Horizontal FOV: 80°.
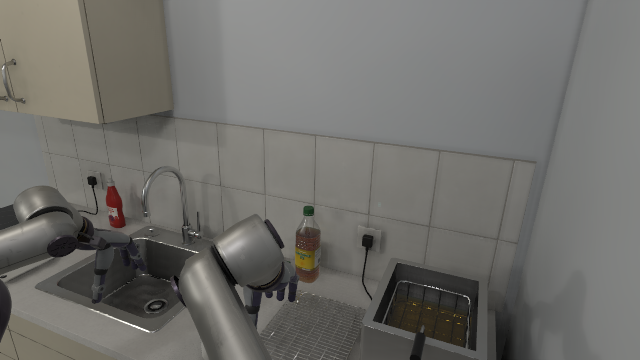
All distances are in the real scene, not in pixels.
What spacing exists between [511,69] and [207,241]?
127.0 cm

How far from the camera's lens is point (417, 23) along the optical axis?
1.069 metres

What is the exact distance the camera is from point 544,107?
3.323 feet

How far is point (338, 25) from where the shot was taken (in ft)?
3.786

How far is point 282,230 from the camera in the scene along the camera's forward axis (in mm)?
1470

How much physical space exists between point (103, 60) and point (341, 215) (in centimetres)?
91.3

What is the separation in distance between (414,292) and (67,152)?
170.2cm

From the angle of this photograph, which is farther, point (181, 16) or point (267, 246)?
point (181, 16)

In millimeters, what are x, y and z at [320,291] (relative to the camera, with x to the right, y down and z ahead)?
(2, 382, 1310)

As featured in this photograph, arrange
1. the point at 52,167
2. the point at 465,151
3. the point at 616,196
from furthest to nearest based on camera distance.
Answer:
the point at 52,167
the point at 465,151
the point at 616,196

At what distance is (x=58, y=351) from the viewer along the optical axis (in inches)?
49.28

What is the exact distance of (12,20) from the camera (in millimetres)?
1215

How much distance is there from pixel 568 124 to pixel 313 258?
838 mm

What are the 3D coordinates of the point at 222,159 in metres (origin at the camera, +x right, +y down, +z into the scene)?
(-0.377, -0.079, 1.476)

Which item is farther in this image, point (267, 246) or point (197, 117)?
point (197, 117)

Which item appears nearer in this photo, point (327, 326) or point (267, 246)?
point (267, 246)

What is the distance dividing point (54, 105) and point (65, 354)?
2.672ft

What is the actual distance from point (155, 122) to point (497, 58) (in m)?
1.262

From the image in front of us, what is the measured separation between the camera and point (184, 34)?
4.508 ft

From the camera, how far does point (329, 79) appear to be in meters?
1.217

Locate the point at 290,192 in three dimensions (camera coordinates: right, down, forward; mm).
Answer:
(-108, 46, 1401)

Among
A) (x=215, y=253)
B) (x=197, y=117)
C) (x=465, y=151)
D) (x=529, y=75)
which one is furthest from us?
(x=197, y=117)

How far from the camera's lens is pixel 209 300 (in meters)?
0.415
